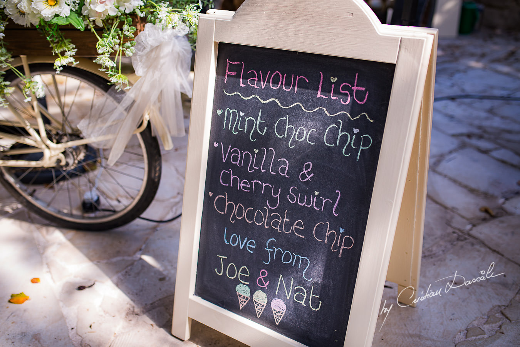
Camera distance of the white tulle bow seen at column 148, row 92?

About 1.681 m

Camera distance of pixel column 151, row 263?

About 1.960 m

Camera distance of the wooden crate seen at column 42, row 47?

About 1.694 m

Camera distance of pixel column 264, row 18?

About 1.343 m

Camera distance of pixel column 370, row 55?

About 1.258 m

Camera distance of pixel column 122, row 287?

About 1.847 m

